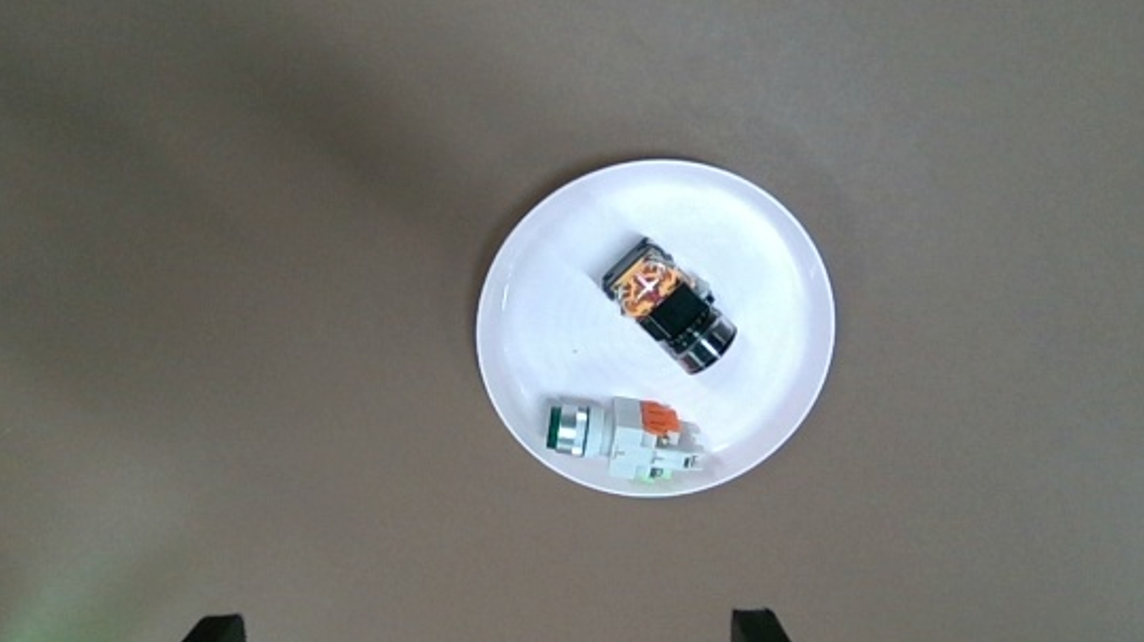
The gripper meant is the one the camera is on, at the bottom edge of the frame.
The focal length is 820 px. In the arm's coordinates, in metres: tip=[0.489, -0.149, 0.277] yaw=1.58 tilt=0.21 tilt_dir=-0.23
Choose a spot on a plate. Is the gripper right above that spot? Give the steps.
Plate: pixel (553, 344)
Spot straight below the gripper: (542, 274)
Error right in the picture ~ 0.006 m
Error up in the picture ~ -0.039 m
Picture right, in the arm's axes = (cos(yaw), sin(yaw)) = (cos(1.58), sin(1.58)) = (-0.009, 1.000)
Picture up, in the arm's axes = (-sin(yaw), cos(yaw)) = (-1.000, -0.009)
Move = error right * picture right + error up * picture up = 0.006 * (-0.009, 1.000) + (-0.039) * (-1.000, -0.009) = (0.039, 0.006) m
New position = tip + move = (0.489, -0.149) + (0.039, 0.006) = (0.528, -0.143) m
Distance to move = sqrt(0.039**2 + 0.006**2) = 0.039 m
Lined up (within 0.02 m)? 0.039 >= 0.02, so no
